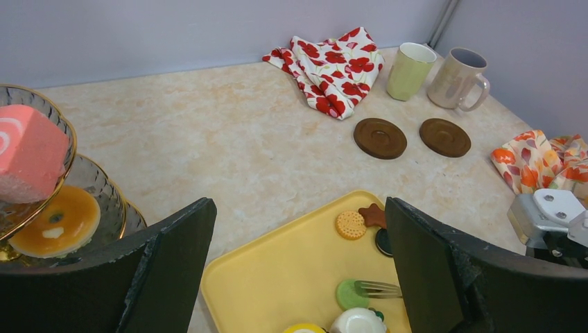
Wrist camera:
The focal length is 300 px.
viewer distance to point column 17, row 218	0.18 m
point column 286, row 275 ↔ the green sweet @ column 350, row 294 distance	0.09 m
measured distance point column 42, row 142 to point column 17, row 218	0.05 m
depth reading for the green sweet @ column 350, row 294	0.40 m
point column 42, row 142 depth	0.19 m
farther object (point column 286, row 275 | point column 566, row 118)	point column 566, row 118
